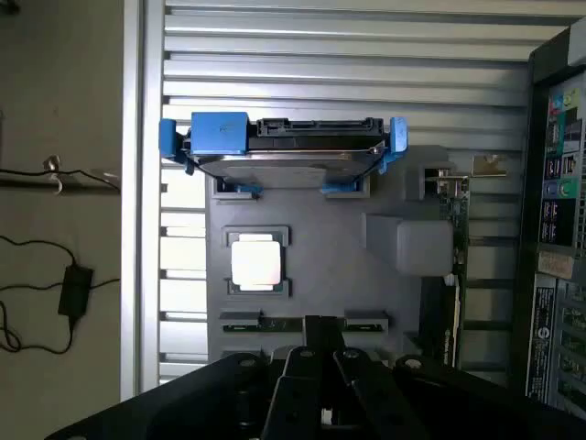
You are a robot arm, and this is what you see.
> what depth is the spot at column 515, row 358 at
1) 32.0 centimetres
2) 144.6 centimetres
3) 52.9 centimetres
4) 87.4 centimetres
1) 32.0 centimetres
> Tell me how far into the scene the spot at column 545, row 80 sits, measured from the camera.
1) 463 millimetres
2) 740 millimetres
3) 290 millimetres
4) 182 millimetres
3) 290 millimetres
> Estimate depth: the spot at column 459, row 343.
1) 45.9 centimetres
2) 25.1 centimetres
2) 25.1 centimetres
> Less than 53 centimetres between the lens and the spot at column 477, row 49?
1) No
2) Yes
2) Yes
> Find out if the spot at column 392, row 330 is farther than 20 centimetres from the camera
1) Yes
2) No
1) Yes
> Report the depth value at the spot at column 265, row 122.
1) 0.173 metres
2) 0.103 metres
1) 0.173 metres
